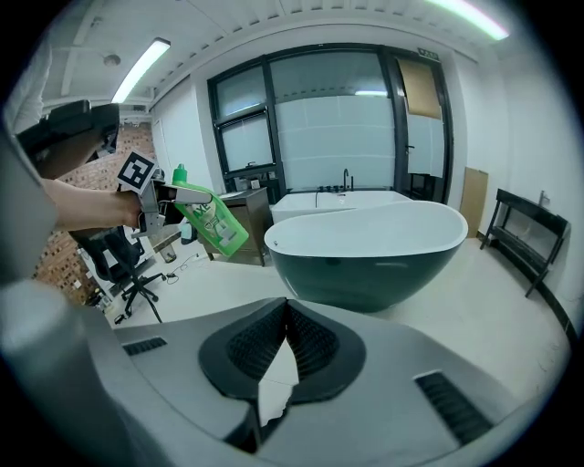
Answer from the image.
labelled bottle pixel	x=211, y=223
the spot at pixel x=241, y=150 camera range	175 centimeters
